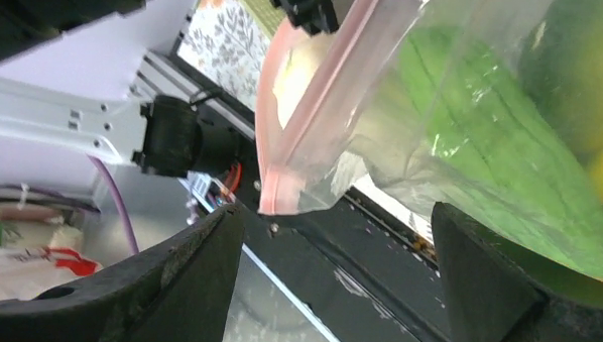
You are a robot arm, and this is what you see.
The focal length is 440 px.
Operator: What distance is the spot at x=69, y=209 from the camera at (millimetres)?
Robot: Estimated at 802 mm.
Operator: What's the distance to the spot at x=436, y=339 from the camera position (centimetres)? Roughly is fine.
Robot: 38 cm, roughly.
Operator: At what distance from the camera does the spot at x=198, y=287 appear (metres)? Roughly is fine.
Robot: About 0.11 m from the camera.
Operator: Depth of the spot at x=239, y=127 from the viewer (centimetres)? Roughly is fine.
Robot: Approximately 58 cm.
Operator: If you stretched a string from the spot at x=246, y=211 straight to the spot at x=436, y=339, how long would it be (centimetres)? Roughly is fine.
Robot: It comes to 27 cm.
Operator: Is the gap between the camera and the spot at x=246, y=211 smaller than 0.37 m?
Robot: No.
